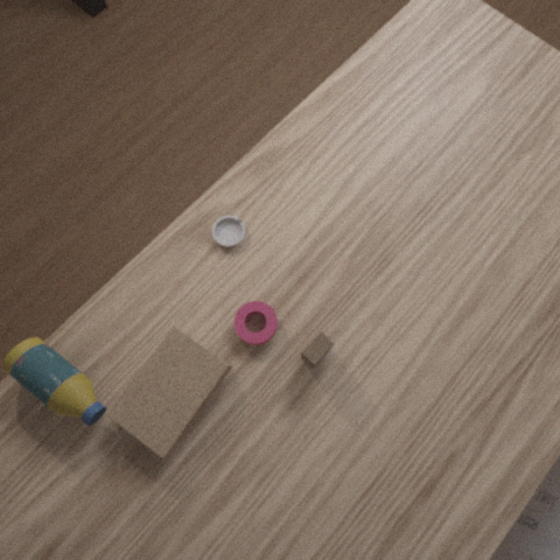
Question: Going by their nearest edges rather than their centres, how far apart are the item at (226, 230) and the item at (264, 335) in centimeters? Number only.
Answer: 9.6

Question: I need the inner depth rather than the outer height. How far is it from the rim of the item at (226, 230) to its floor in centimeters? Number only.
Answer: 0.9

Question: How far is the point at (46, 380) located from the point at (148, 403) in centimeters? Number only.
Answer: 13.2

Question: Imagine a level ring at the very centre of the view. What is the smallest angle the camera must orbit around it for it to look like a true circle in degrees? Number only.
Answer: 16

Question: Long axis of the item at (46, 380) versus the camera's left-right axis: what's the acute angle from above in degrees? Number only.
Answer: 37

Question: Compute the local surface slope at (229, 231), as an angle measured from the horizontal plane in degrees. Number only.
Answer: 0

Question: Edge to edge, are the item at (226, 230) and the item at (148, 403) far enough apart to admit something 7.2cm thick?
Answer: yes

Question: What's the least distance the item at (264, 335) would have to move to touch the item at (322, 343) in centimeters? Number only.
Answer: 5.0

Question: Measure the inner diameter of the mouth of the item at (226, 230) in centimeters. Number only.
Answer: 4.3

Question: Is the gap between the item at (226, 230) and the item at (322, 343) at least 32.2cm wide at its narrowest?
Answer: no

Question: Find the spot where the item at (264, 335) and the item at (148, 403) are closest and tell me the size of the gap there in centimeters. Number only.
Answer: 4.0

